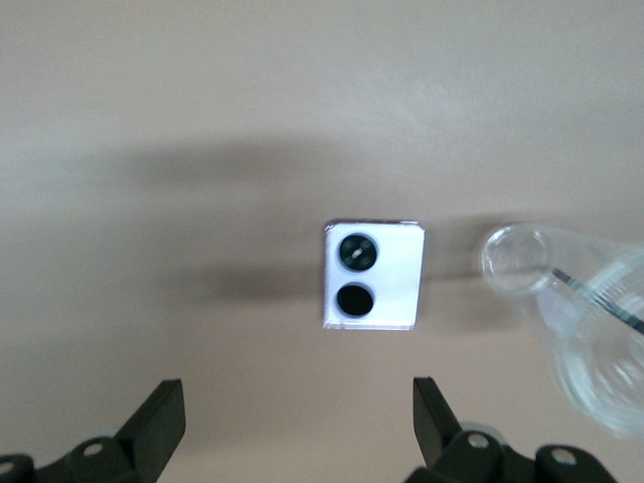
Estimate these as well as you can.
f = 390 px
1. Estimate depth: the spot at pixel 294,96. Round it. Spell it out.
twenty-nine centimetres
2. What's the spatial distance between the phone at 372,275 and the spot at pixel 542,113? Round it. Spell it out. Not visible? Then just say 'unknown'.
eighteen centimetres
